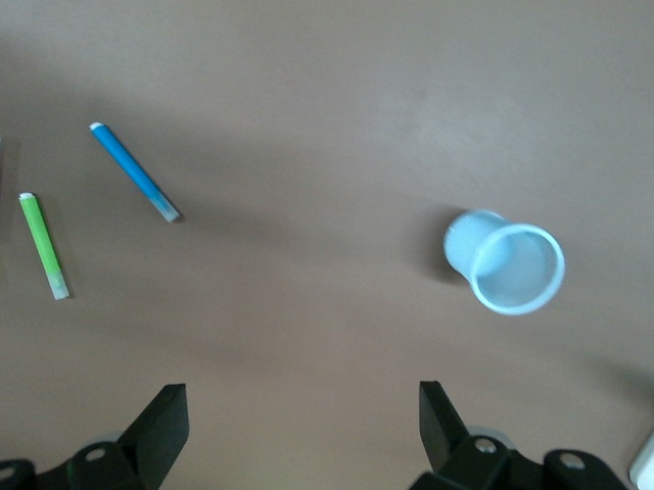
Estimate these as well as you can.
Query: How far away along the pointing direction is the blue marker from the gripper fingertips? In cm, please.
Result: About 29.4 centimeters.
Query: Determine the axial distance between the fingertips and the blue cup. In cm, please.
Result: About 30.1 centimeters.
Query: How far left or right should I steer the arm to line up with the blue marker? In cm, please.
Result: 20.4 centimeters to the left.
Query: How far do the fingertips need to slide left or right to match up with the blue cup? In cm, please.
Result: 22.2 centimeters to the right.
